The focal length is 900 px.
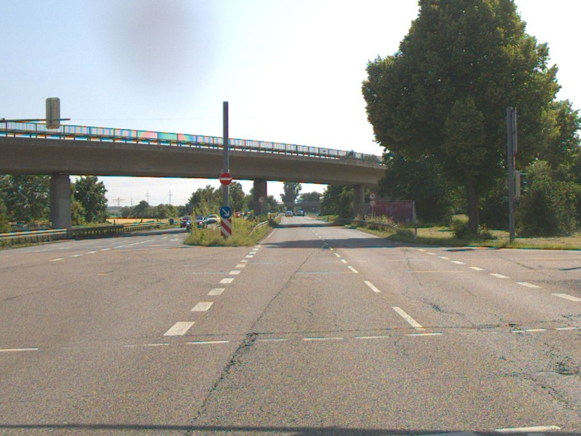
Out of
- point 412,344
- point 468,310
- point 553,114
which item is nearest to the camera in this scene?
point 412,344

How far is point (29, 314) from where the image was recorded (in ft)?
45.7

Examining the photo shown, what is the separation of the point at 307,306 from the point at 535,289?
5730mm

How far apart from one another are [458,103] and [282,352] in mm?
40330

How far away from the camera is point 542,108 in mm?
49649

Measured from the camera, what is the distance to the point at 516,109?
5036 centimetres

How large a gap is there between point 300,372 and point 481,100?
44.5m

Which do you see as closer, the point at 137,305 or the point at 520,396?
the point at 520,396

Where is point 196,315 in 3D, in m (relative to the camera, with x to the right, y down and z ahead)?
(-1.41, 1.41, 13.73)

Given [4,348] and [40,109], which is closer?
[4,348]

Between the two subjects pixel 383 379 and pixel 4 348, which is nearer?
pixel 383 379

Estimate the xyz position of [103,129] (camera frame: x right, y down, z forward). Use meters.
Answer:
(-14.19, -6.40, 69.29)

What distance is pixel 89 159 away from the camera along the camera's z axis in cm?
7269

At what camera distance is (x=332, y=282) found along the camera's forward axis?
808 inches

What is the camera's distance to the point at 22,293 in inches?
700

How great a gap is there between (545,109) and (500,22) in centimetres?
557

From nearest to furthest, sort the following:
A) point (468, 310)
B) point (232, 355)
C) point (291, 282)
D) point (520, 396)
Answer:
point (520, 396) → point (232, 355) → point (468, 310) → point (291, 282)

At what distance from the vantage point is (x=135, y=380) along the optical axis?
8.43 m

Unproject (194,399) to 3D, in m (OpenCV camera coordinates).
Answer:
(-0.79, 1.43, 7.50)

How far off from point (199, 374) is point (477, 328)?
4965mm

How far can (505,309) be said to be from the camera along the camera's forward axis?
575 inches

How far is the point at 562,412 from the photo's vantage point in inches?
276

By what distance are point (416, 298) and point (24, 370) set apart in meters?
8.94
